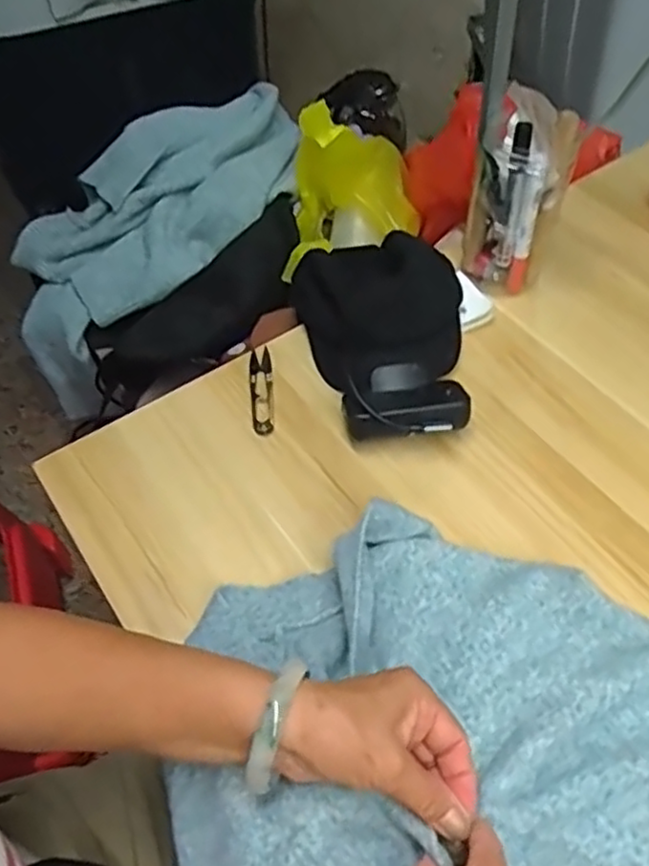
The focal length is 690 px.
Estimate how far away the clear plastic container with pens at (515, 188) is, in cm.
65.3
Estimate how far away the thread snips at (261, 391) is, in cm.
63.1
